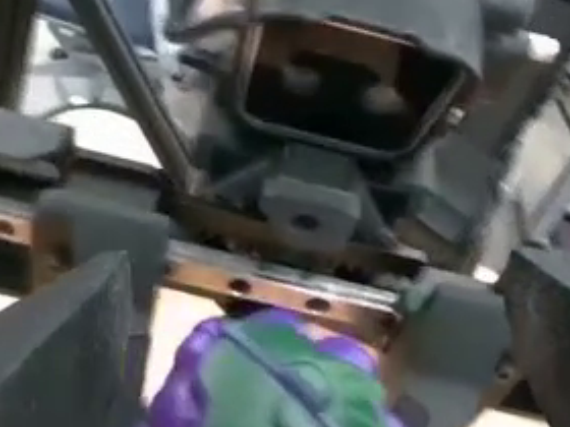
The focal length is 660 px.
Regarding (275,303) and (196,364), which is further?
(275,303)

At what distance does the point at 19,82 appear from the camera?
1.617ft

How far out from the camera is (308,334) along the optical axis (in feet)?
0.384

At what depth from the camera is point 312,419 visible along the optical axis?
0.337ft

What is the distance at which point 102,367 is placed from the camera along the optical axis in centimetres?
9.1

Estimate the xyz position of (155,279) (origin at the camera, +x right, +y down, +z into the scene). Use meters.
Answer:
(-0.027, 0.014, 0.139)

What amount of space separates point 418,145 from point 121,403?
8.7cm

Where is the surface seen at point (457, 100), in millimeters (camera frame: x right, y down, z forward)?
(36, -24, 139)

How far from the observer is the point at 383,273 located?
16.8 cm

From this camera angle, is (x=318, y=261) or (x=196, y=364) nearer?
(x=196, y=364)

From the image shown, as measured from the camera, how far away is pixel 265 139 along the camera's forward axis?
6.28 inches

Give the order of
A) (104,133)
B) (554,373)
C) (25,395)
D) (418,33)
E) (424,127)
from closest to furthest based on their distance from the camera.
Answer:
(25,395), (554,373), (418,33), (424,127), (104,133)

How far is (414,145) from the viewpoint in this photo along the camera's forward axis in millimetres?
157

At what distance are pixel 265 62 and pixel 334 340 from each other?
58 millimetres

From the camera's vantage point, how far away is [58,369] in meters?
0.076

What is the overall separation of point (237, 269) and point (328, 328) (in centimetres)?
2.8

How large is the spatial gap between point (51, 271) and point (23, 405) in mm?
84

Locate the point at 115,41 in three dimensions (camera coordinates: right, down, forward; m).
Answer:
(-0.120, -0.122, 0.453)

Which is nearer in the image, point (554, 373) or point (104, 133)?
point (554, 373)

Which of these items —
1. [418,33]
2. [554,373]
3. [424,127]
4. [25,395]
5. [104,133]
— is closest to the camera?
[25,395]

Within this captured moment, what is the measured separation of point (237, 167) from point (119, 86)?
335 millimetres

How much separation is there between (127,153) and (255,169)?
494mm

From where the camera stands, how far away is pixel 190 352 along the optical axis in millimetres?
112
